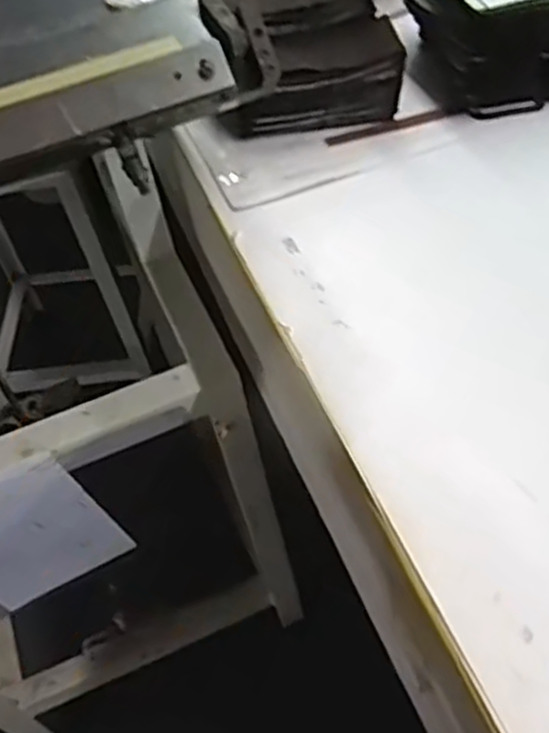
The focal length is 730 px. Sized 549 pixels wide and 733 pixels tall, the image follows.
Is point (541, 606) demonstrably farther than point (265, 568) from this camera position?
No

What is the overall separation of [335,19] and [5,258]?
0.98 metres

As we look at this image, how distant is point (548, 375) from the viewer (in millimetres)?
507

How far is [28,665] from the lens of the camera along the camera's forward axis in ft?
3.34

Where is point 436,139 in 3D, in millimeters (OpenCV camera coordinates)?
(150, -209, 672)

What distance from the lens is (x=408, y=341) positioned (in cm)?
53.6

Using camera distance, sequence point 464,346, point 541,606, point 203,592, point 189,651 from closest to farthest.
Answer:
point 541,606, point 464,346, point 203,592, point 189,651

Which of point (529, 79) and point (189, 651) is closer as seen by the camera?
point (529, 79)

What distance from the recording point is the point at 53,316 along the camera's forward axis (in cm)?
157.3

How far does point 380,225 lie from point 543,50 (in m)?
0.24

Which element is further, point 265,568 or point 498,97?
point 265,568

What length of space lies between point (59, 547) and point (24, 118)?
1.332 feet

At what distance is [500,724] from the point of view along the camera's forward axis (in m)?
0.36

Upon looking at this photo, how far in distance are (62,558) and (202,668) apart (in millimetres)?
578

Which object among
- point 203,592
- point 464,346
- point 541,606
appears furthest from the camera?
point 203,592

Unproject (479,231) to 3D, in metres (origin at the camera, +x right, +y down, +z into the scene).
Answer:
(0.168, -0.110, 0.595)

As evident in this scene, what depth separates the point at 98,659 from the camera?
3.267 feet

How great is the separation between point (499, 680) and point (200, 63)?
18.60 inches

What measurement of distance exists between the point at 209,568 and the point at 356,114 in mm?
646

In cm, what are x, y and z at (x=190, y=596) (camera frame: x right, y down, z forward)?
(-11.8, 32.3, 102.7)

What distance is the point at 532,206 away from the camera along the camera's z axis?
0.60 meters

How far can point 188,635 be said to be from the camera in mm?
1025

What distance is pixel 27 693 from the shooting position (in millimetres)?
983
